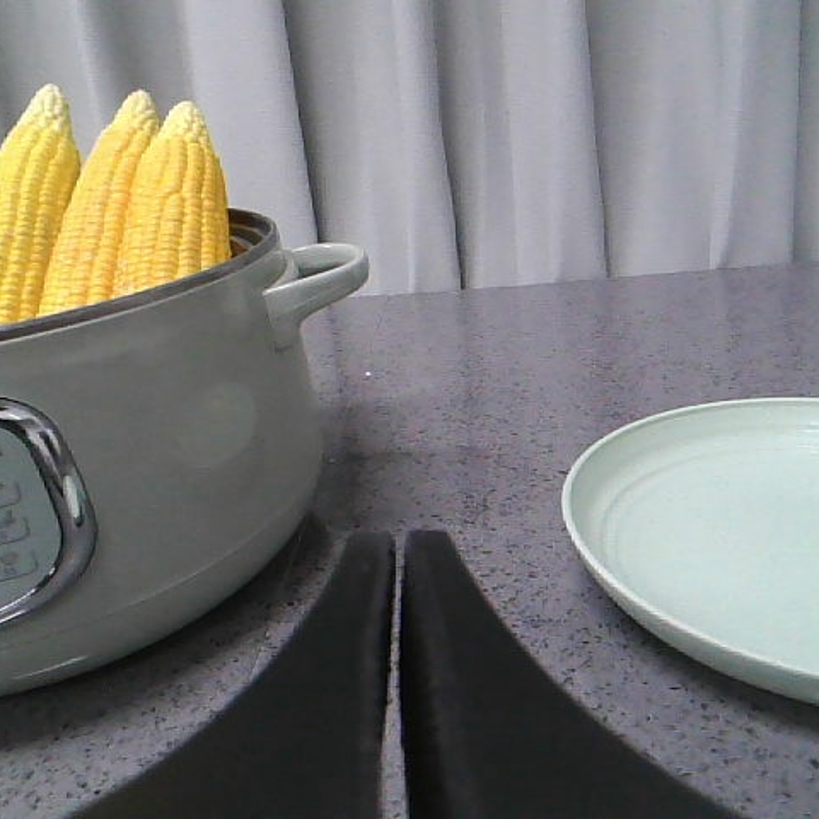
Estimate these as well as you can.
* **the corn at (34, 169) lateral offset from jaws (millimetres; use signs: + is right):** -170
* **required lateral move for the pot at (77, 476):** left
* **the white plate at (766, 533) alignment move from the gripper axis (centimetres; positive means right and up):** 14.7, -10.3
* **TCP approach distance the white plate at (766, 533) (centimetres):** 18.9
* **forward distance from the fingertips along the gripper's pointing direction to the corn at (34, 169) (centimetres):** 31.7
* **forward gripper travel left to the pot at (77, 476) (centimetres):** 13.0
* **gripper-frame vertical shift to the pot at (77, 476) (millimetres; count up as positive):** -47
